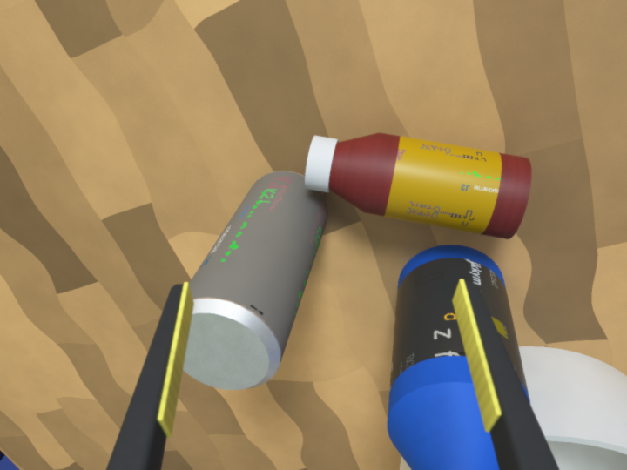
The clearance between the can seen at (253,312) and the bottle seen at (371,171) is 0.2 inches.
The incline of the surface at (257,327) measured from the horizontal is 44°.
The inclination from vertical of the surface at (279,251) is 0°.
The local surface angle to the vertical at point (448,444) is 33°.
